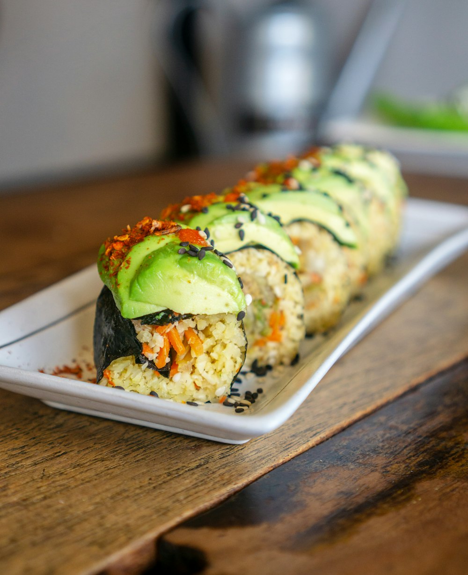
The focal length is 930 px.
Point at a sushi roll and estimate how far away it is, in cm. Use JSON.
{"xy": [168, 314], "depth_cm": 27.9}
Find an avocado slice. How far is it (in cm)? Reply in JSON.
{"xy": [170, 280], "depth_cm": 27.4}
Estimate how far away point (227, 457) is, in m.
0.271
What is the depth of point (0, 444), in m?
0.276
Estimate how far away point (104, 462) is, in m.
0.267
